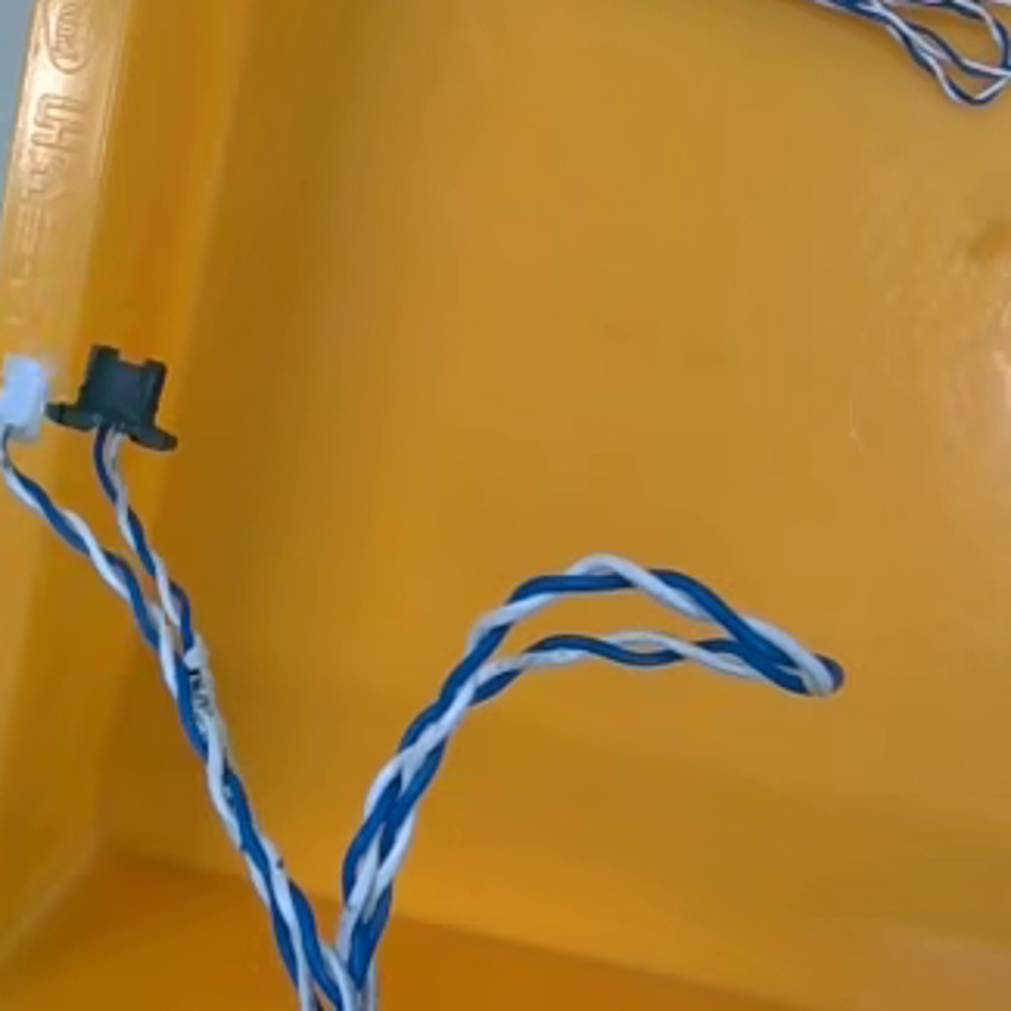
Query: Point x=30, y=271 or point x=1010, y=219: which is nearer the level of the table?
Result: point x=1010, y=219
